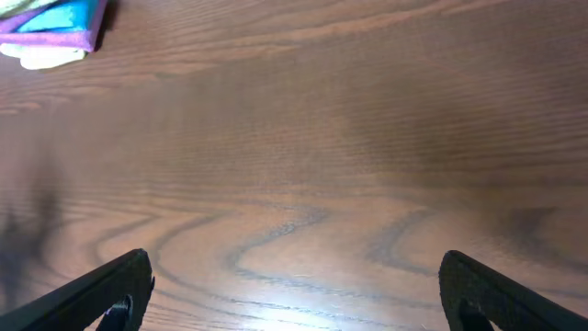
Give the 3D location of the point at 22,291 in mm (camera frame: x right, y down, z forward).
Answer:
(-340, 161, 374)

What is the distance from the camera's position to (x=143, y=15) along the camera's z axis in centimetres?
44.3

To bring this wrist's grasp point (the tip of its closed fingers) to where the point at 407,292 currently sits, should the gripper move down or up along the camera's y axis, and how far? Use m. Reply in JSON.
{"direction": "down", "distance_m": 0.061}

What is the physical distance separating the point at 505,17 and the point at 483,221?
0.568 feet

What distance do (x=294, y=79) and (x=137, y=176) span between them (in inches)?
8.62

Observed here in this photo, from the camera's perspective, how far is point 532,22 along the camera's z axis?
9.47 inches

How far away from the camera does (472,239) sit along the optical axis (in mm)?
215

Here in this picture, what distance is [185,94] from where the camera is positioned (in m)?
0.364

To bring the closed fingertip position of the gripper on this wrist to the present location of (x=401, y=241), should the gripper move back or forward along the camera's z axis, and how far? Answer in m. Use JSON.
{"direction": "forward", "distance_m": 0.137}

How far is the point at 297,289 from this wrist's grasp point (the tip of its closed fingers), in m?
0.172

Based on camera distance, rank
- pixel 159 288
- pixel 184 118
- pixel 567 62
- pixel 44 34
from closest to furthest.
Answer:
pixel 567 62, pixel 159 288, pixel 184 118, pixel 44 34

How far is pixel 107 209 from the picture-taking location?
359mm

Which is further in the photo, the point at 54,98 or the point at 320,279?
the point at 54,98

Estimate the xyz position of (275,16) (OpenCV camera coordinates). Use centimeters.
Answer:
(-1.9, -17.2, 34.6)

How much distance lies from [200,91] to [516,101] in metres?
0.313

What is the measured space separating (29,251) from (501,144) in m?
0.546

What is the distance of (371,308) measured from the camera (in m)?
0.227

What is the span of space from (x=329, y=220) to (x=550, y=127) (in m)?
0.179

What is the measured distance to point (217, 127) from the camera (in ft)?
1.086

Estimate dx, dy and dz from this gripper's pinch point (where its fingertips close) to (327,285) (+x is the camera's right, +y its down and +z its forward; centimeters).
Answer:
(3.0, 6.4, 14.8)

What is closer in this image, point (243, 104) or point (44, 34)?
point (243, 104)

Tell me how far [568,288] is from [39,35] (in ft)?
2.164

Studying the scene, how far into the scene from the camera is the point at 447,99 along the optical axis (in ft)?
0.815

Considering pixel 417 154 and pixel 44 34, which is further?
pixel 44 34

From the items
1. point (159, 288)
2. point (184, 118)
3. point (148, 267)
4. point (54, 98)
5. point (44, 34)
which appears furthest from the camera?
point (54, 98)

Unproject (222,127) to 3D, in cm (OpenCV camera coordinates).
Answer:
(-7.5, -4.1, 32.8)

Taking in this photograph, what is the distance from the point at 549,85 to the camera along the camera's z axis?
0.224 metres
